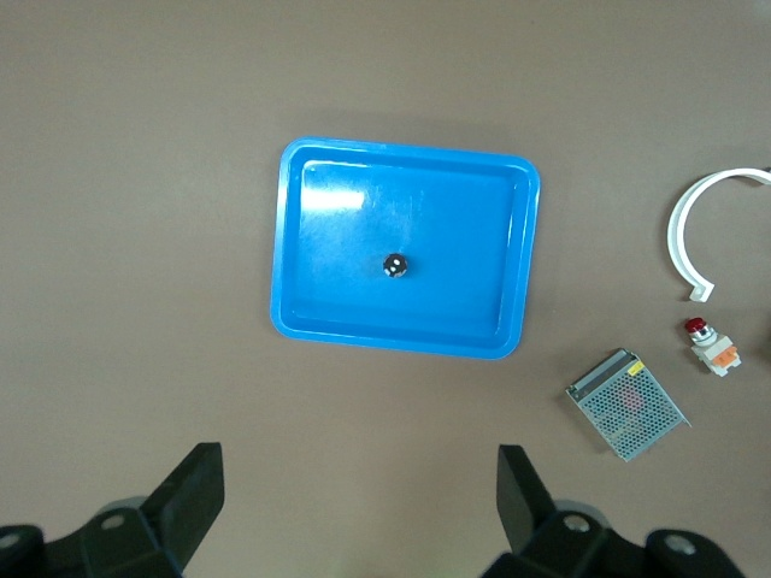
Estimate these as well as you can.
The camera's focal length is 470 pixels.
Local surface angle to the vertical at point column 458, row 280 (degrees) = 89
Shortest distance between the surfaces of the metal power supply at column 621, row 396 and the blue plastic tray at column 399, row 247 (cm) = 9.9
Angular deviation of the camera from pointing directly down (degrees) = 7
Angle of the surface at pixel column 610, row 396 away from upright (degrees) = 86
